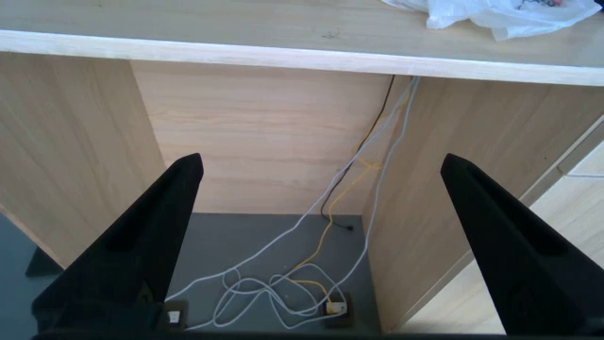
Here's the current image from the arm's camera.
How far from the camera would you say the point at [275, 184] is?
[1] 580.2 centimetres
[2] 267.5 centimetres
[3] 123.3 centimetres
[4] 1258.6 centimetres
3
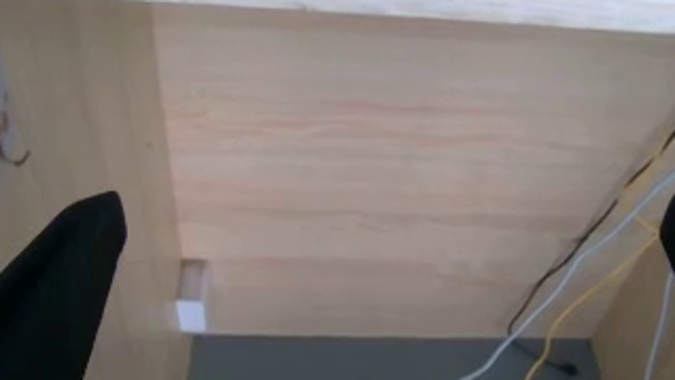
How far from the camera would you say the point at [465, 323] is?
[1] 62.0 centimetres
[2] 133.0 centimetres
2
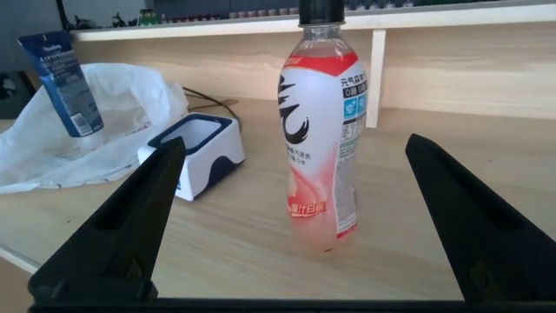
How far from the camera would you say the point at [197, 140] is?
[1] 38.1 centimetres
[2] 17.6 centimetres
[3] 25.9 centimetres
1
